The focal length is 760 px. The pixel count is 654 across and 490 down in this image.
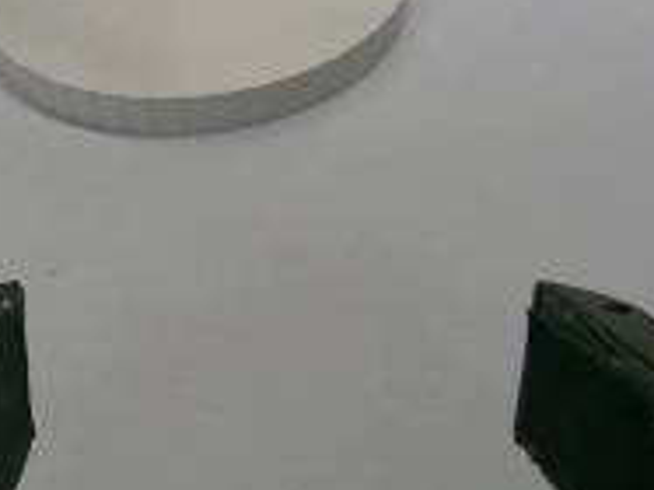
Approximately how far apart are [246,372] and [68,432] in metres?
0.048

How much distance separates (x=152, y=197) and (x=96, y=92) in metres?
0.043

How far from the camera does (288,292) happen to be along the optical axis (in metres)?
0.215

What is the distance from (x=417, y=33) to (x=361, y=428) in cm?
16.2

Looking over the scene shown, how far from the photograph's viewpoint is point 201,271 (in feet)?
0.714

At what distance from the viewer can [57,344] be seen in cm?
19.9

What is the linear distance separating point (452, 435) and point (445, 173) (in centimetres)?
8.9

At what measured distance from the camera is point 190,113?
0.819 feet

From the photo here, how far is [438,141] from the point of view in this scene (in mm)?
256

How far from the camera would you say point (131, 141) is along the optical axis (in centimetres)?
25.1

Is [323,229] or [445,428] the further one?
[323,229]

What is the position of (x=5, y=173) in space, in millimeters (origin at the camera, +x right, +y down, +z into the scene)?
(-106, -24, 240)

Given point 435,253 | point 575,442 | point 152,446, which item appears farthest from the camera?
point 435,253

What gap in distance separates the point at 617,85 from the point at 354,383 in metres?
0.148

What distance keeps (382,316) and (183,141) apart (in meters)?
0.092

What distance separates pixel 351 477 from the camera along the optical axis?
0.594 ft

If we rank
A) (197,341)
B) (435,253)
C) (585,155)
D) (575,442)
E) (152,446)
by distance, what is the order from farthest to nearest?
(585,155) → (435,253) → (197,341) → (152,446) → (575,442)

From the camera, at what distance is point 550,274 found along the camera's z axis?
0.733 ft

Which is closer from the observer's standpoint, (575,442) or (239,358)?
(575,442)

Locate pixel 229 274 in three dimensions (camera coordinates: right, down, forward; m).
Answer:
(-0.029, 0.009, 0.218)

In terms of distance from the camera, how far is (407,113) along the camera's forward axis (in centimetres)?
26.4

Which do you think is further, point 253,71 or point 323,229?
point 253,71

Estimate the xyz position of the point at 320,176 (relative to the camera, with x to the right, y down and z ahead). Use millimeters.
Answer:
(-3, -21, 244)
